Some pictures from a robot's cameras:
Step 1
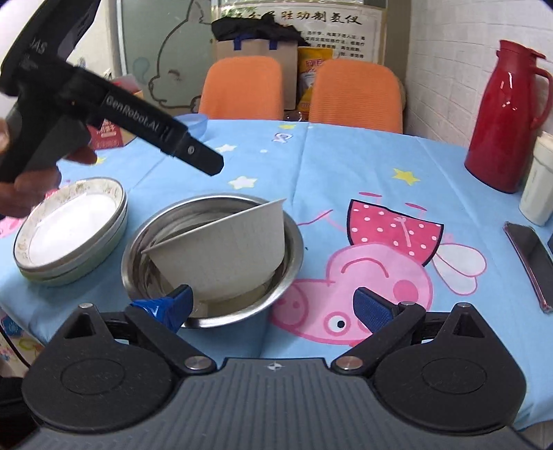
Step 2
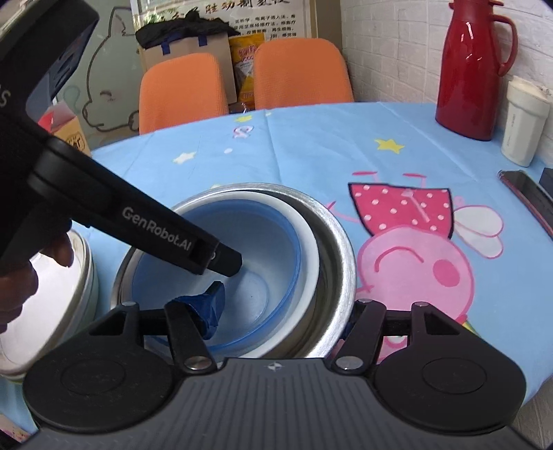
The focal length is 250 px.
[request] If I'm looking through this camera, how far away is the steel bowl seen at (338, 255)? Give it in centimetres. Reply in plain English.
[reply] It's roughly 12 cm from the lens.
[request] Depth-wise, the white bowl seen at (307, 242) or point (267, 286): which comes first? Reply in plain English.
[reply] The closer one is the white bowl seen at (307, 242).
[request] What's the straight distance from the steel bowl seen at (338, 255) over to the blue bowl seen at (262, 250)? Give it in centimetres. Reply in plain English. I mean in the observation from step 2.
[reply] Roughly 5 cm.
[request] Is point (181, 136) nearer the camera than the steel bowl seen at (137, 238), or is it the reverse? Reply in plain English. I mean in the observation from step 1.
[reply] Closer: point (181, 136)
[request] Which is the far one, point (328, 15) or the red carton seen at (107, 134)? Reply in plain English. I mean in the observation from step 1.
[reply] That would be point (328, 15).
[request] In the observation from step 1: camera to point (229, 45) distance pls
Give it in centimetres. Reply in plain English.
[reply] Somewhere near 105 cm.
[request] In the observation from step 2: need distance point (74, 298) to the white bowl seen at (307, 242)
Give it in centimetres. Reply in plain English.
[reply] ~18 cm
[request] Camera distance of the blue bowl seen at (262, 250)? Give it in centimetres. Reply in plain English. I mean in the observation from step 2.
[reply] 16 cm, roughly.
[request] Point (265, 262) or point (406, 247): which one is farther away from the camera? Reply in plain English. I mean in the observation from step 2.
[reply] Point (406, 247) lies farther out.
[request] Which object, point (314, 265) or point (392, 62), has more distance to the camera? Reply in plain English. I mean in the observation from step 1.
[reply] Point (392, 62), I'd say.
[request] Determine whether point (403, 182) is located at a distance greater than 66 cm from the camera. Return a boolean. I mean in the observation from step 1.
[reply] False
